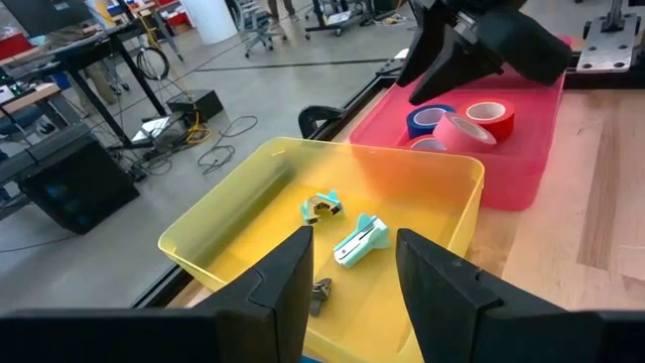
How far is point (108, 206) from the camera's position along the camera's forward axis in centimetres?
258.6

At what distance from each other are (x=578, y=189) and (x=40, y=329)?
1.137 feet

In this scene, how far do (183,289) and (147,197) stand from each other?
2.60m

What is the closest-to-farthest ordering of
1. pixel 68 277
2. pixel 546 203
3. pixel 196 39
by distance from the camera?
pixel 546 203 < pixel 68 277 < pixel 196 39

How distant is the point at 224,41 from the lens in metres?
5.52

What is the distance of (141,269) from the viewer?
1.91 metres

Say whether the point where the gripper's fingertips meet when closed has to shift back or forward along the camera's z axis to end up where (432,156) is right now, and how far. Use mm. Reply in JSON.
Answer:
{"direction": "forward", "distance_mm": 176}

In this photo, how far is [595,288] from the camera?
21.6 cm

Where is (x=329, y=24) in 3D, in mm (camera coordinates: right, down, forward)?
(54, -2290, 4645)

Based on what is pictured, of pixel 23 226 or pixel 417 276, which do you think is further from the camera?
pixel 23 226

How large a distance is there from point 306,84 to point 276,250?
139.01 inches

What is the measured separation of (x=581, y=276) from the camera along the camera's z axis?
8.84 inches

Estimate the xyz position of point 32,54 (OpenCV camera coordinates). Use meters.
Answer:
(-2.284, -1.017, 2.529)

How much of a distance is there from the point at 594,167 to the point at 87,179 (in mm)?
2959

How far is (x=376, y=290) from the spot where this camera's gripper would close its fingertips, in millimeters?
170

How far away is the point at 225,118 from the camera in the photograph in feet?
11.14

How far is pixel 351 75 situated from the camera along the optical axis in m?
3.25

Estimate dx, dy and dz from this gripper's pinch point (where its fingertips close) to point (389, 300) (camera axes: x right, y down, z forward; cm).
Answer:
(4.0, 7.1, 14.4)

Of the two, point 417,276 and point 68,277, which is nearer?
point 417,276

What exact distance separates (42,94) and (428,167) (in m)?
2.94

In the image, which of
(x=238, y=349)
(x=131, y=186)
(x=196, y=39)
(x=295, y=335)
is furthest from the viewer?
(x=196, y=39)

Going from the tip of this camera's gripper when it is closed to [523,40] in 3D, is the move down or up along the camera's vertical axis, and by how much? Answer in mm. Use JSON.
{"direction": "up", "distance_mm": 113}

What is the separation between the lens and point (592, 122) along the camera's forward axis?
33.2 centimetres

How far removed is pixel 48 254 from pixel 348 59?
319.8 centimetres

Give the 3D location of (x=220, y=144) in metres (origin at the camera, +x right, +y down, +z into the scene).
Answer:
(-0.951, -0.367, 2.956)

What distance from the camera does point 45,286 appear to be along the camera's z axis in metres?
2.03
